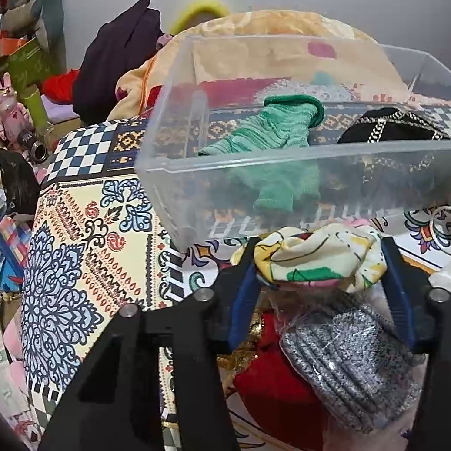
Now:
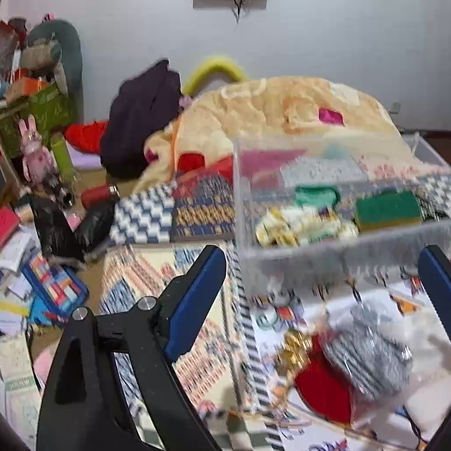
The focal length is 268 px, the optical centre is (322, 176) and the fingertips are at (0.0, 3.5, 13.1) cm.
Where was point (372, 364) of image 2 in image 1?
[362, 369]
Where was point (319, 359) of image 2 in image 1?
[274, 352]
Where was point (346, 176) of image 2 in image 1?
[334, 99]
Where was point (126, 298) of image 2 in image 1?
[45, 249]
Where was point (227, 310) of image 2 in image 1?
[153, 265]
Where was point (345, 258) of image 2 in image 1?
[324, 188]
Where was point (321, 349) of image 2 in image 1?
[277, 338]
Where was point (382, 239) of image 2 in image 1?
[379, 163]
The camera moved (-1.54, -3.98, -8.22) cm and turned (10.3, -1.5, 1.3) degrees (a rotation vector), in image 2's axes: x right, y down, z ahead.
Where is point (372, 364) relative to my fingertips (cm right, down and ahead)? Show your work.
Same point in image 1: (362, 369)
Lens distortion: too large to triangulate
Estimated depth ≈ 15.6 cm
Right of the camera ≈ 3.6 cm
Down from the camera ≈ 13.6 cm
From the fingertips = (right, down, depth) − fingertips = (3.6, 13.6, 15.6) − (0.0, 3.5, 13.1) = (3.6, 10.1, 2.5) cm
Between the fingers? no
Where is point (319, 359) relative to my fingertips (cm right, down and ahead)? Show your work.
Same point in image 1: (274, 352)
Lens distortion: too large to triangulate
Estimated depth ≈ 16.6 cm
Right of the camera ≈ -0.2 cm
Down from the camera ≈ 13.6 cm
From the fingertips = (right, down, depth) − fingertips = (-0.2, 13.6, 16.6) − (0.0, 3.5, 13.1) = (-0.2, 10.1, 3.5) cm
Between the fingers? no
